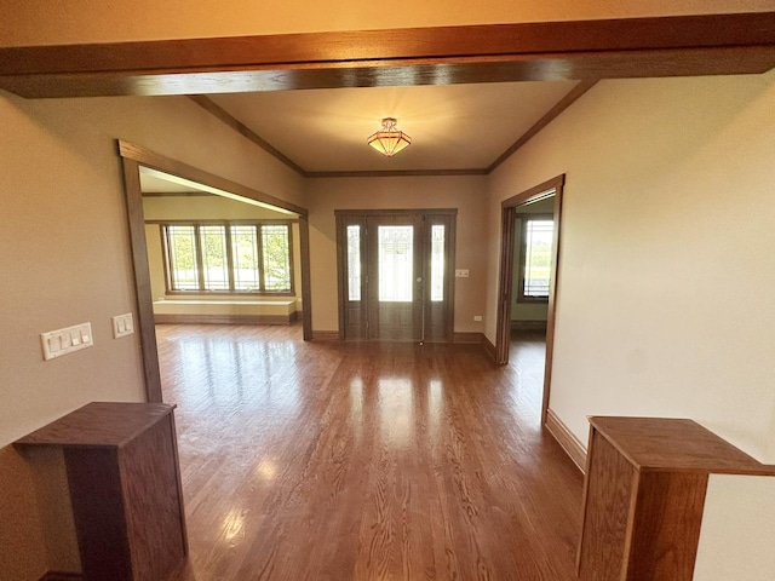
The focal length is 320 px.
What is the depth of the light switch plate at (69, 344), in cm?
144.5
